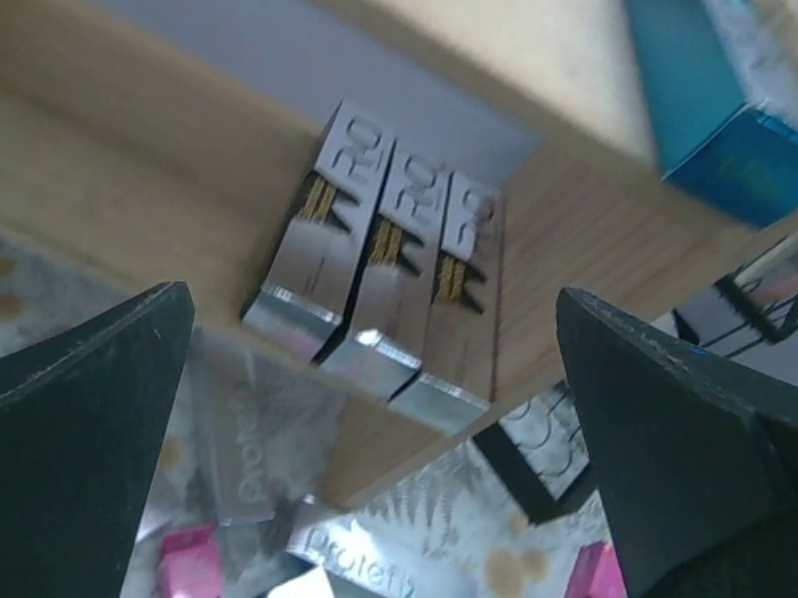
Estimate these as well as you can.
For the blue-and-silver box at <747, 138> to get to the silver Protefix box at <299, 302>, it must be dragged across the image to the left.
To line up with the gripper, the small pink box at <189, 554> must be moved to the right in this image.
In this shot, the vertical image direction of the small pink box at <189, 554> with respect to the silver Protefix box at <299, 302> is down.
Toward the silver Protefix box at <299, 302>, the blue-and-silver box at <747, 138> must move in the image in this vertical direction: down.
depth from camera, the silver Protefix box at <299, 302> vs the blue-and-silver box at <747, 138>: farther
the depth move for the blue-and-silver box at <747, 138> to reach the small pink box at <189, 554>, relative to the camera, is farther
